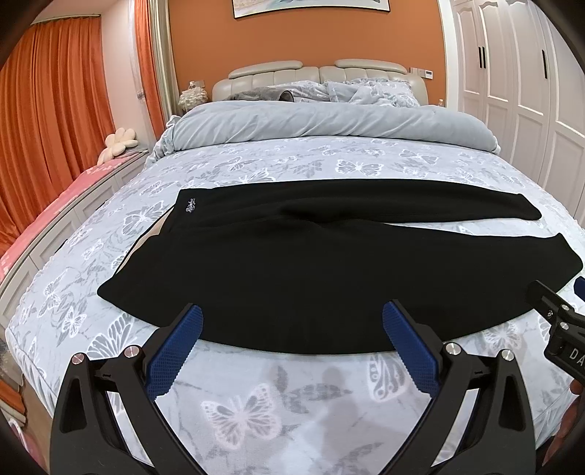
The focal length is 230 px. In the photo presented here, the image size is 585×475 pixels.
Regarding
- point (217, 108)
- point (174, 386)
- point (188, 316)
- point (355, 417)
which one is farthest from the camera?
point (217, 108)

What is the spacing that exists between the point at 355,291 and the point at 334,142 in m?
0.701

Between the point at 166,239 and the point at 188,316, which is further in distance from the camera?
the point at 166,239

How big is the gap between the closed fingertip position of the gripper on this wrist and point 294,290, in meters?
0.122

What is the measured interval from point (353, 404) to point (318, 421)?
0.033m

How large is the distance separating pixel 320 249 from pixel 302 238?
3.4 centimetres

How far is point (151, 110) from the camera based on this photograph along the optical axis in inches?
58.80

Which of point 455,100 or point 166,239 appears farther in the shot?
point 455,100

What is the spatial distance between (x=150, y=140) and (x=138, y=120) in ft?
0.893

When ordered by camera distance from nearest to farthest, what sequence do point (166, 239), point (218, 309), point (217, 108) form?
1. point (218, 309)
2. point (166, 239)
3. point (217, 108)

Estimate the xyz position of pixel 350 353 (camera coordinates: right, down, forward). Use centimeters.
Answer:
(5.7, 11.2, 19.1)

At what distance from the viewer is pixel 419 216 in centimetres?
34.5

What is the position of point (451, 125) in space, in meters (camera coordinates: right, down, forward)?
(0.716, -0.500, 0.720)

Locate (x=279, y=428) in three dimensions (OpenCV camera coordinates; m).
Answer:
(-0.009, 0.161, 0.138)

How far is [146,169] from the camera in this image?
2.868 feet

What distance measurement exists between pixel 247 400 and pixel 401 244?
269 millimetres

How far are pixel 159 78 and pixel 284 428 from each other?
7.693 ft

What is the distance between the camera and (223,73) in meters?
1.662

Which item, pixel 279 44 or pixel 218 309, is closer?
pixel 218 309

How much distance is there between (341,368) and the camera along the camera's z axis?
18.0 centimetres

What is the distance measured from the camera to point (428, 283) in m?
0.232

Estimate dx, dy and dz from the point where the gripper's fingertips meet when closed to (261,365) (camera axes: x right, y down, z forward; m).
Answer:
(-0.028, 0.088, 0.059)

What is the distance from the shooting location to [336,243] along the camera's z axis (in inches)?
11.94

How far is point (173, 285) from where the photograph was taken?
268 millimetres

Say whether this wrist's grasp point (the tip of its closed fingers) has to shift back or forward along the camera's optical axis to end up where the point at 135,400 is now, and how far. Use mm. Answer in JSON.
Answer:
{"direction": "back", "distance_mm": 89}

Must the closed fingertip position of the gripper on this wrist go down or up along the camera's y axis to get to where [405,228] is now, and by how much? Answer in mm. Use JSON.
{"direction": "up", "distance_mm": 48}

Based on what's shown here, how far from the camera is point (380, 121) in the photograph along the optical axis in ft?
2.646
